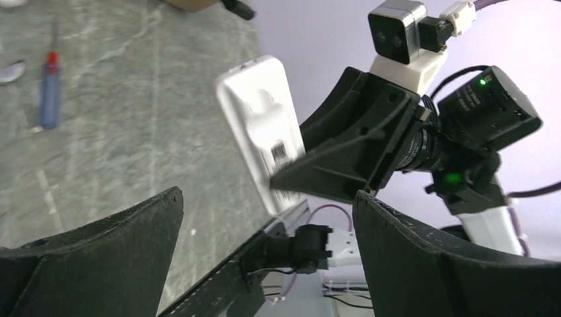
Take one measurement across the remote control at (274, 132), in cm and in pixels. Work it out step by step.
True span ≈ 4.6 cm
Opposite edges: (239, 148), (298, 123)
Span in pixels = √((298 - 239)² + (148 - 123)²) = 64 px
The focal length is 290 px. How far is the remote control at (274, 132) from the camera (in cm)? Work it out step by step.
Depth = focal length · true span / span in pixels = 290 · 4.6 / 64 = 20.8 cm
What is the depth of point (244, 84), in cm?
17.5
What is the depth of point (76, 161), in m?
0.316
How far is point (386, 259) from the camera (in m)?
0.103
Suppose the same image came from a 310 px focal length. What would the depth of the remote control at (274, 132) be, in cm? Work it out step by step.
Depth = focal length · true span / span in pixels = 310 · 4.6 / 64 = 22.3 cm
